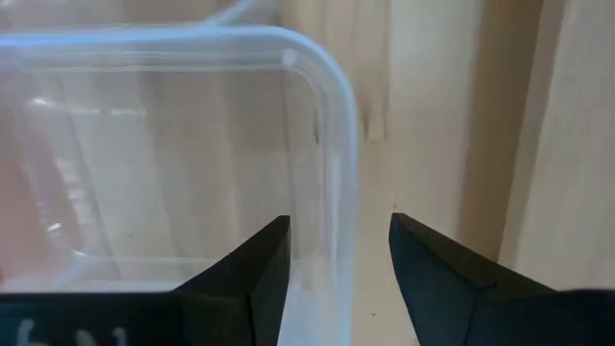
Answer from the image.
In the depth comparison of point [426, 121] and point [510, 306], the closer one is point [510, 306].
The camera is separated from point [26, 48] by 16.1 centimetres.
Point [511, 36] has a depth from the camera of 14.4 centimetres.
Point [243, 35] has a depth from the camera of 15.1 centimetres.
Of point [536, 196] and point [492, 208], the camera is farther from point [492, 208].
